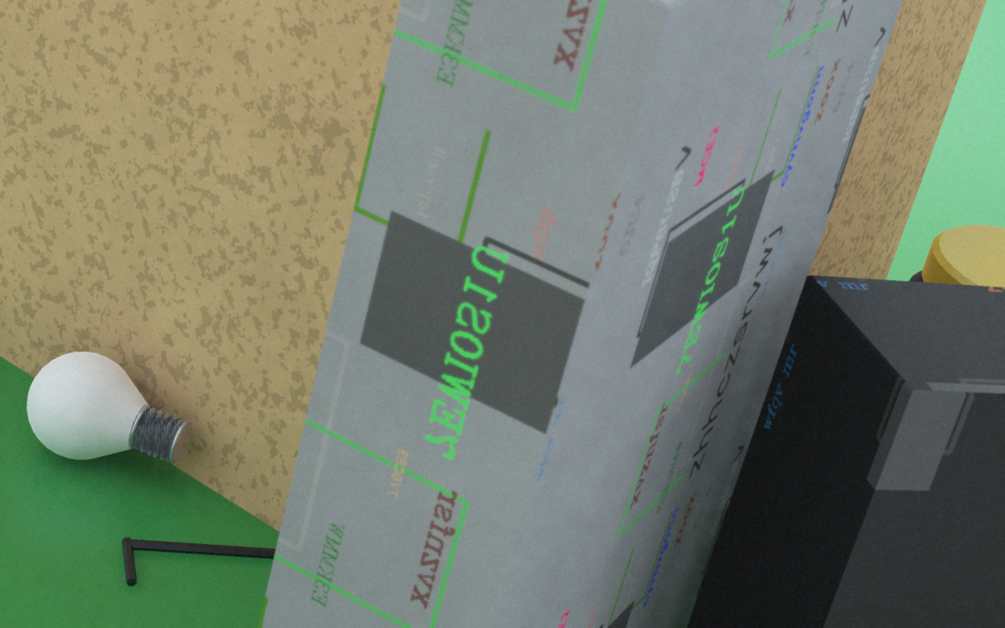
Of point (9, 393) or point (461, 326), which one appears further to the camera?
point (9, 393)

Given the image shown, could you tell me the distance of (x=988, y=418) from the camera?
1.896 feet

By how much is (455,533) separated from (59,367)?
11.24 inches

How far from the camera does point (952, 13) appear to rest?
94.3cm

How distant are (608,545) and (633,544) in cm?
2.6

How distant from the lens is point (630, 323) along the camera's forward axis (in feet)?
1.656

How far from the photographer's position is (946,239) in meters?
0.754

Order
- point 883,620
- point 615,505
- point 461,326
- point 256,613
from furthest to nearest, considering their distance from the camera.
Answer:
1. point 256,613
2. point 883,620
3. point 615,505
4. point 461,326

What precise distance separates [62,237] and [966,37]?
0.436 m

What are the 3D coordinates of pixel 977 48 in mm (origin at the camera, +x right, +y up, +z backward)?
(331, 185, -1475)

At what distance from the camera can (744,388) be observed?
639 mm

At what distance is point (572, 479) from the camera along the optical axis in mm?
517

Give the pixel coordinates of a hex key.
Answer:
(184, 549)

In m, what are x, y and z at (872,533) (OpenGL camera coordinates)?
(0.102, -0.061, -0.586)

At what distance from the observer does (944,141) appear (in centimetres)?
128.8

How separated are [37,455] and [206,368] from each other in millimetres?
69

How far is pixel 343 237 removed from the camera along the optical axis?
2.300ft

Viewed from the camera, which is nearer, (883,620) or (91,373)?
(883,620)
